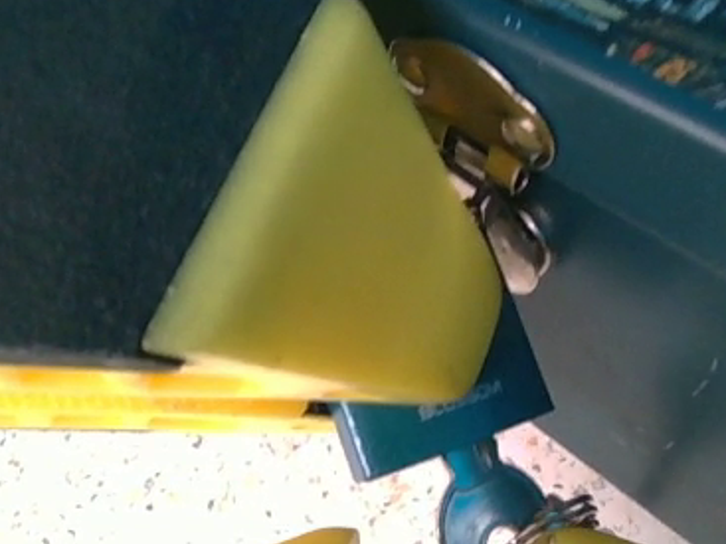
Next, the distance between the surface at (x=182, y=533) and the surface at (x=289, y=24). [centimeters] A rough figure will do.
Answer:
17 centimeters
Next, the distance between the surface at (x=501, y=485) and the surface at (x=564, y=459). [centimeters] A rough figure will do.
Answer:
9 centimeters
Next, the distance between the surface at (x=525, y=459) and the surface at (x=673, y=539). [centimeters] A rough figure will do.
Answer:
4 centimeters
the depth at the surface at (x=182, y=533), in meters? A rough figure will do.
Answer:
0.21 meters
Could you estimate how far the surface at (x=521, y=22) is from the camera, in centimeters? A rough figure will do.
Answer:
8 centimeters
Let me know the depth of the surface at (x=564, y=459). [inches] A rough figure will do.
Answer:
7 inches
